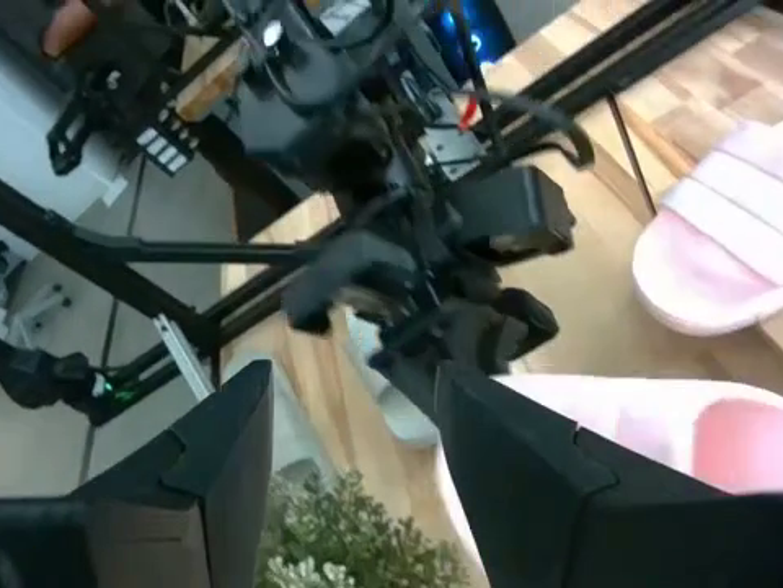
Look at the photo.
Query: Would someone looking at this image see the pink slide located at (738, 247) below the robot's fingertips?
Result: no
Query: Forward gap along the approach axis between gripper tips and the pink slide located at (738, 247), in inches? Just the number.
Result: 8.7
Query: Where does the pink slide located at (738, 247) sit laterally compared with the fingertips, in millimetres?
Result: right: 251
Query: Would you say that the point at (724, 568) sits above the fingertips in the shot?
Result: no
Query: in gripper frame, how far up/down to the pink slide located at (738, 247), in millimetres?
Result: down: 35
